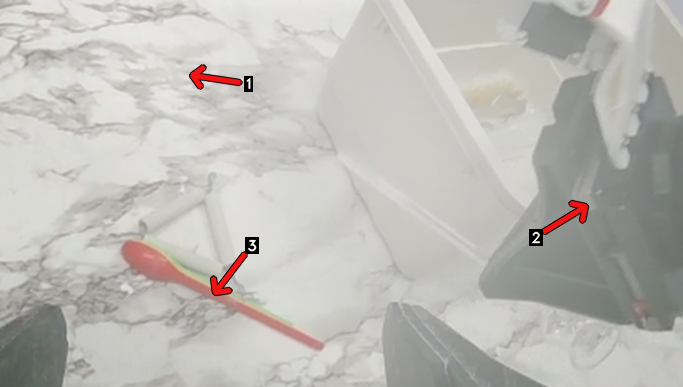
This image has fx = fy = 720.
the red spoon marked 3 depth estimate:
45.6 cm
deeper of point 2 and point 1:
point 1
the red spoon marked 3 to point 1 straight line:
18.1 cm
